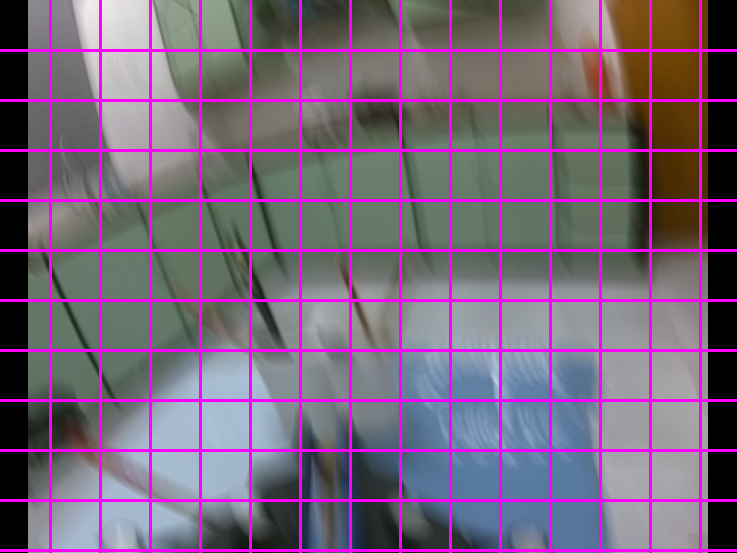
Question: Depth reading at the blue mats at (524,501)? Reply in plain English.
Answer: The blue mats at (524,501) sits about 0.30 meters away.

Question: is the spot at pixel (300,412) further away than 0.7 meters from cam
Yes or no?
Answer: no

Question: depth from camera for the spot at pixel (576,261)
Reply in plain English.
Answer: I'd estimate 1.81 meters.

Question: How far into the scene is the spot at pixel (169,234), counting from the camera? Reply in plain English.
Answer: It's about 1.71 meters away.

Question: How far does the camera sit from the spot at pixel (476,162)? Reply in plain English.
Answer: That's 1.83 meters.

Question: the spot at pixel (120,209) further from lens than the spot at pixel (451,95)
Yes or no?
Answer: no

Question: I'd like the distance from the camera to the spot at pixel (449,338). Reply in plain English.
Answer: 1.51 meters, roughly.

